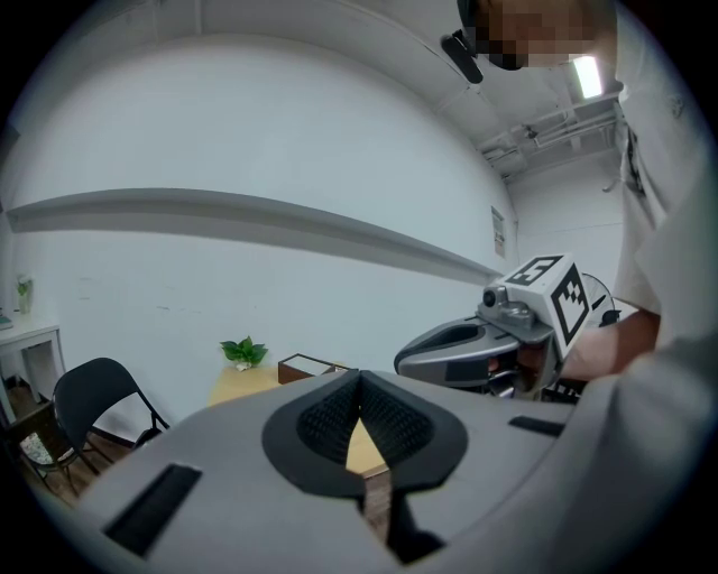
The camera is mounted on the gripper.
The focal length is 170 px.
Tell me the distance from the viewpoint to the point at [285, 178]. Answer in centimeters.

about 63.3 centimetres

Looking at this photo, is the table at [242, 386] farther from the camera than the point at [399, 164]?

no

Let me know the depth of the point at [412, 349]. Answer in centimeters.

about 15.4 centimetres

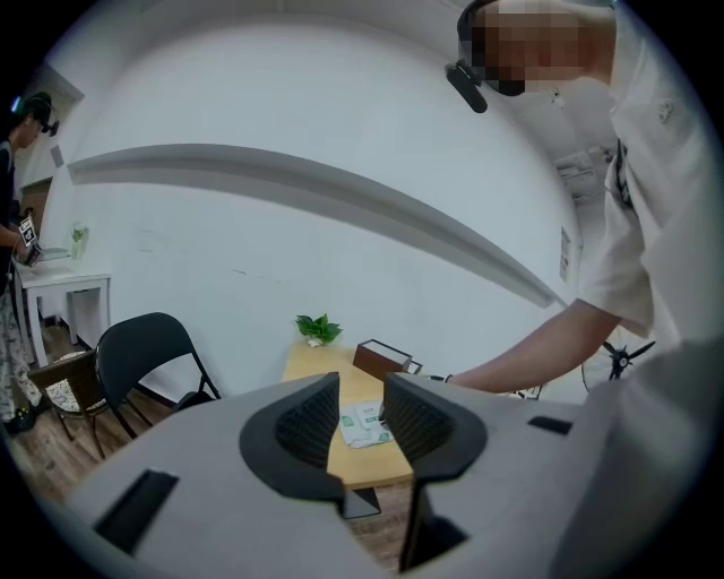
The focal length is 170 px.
Tell me the distance from the viewpoint to the pack at [364, 429]. Answer in centimeters.

about 32.5 centimetres

Looking at this photo, is the point at [507, 255] farther from the camera than the point at [346, 360]?

yes

Let me know the depth of the point at [375, 140]. Answer in centimeters.

about 61.2 centimetres

